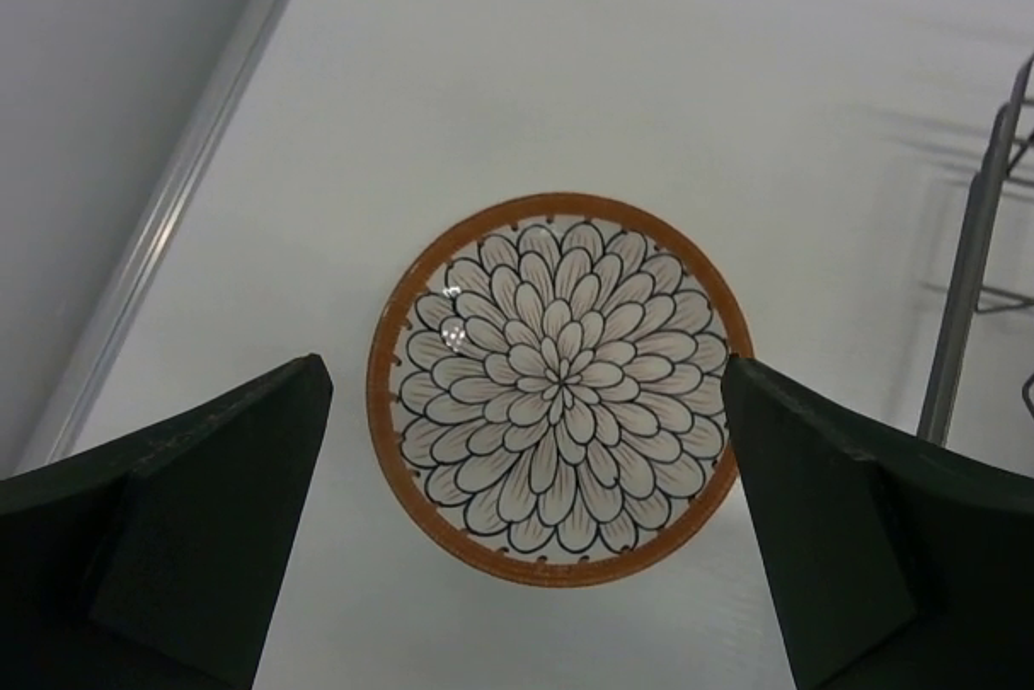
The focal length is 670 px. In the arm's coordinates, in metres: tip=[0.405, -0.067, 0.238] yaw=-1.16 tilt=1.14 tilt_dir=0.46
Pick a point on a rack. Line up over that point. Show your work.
Rack: at (971, 297)
Spot straight below the gripper: (590, 431)
Gap right in the picture: about 0.207 m
Gap up in the picture: about 0.066 m
Picture right, in the arm's axes = (cos(yaw), sin(yaw)) = (cos(-1.16), sin(-1.16)) = (0.399, -0.917)
Picture up, in the arm's axes = (-sin(yaw), cos(yaw)) = (0.917, 0.399)
Move = gap right * picture right + gap up * picture up = 0.207 * (0.399, -0.917) + 0.066 * (0.917, 0.399) = (0.143, -0.163) m
Goal = tip + move = (0.405, -0.067) + (0.143, -0.163) = (0.548, -0.230) m
Length of the move = sqrt(0.143^2 + (-0.163)^2) = 0.217 m
Lined up to begin with (within 0.02 m)? 0.217 >= 0.02, so no
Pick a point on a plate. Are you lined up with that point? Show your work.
Plate: at (551, 348)
Spot straight below the gripper: (590, 431)
Gap right in the picture: about -0.021 m
Gap up in the picture: about 0.046 m
Picture right, in the arm's axes = (cos(yaw), sin(yaw)) = (cos(-1.16), sin(-1.16)) = (0.399, -0.917)
Picture up, in the arm's axes = (-sin(yaw), cos(yaw)) = (0.917, 0.399)
Move = gap right * picture right + gap up * picture up = -0.021 * (0.399, -0.917) + 0.046 * (0.917, 0.399) = (0.034, 0.038) m
Goal = tip + move = (0.405, -0.067) + (0.034, 0.038) = (0.439, -0.029) m
Length of the move = sqrt(0.034^2 + 0.038^2) = 0.051 m
Lined up (within 0.02 m)? 0.051 >= 0.02, so no
